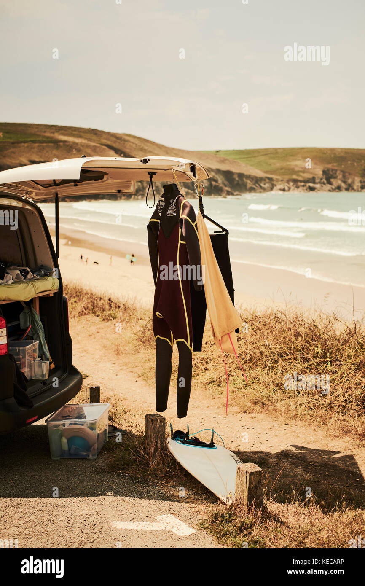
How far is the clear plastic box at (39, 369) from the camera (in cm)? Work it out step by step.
Edges: (40, 358), (40, 380)
Actual span ~ 21.4 cm
Span in the image = 380 - 358 = 22 px
Focal length ~ 490 px
Distance from the camera = focal length * actual span / span in the image = 490 * 21.4 / 22 = 476.6 cm
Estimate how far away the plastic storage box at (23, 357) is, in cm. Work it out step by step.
Edges: (28, 340), (28, 380)
Actual span ~ 37.5 cm
Span in the image = 380 - 340 = 40 px
Distance from the camera = focal length * actual span / span in the image = 490 * 37.5 / 40 = 459.4 cm
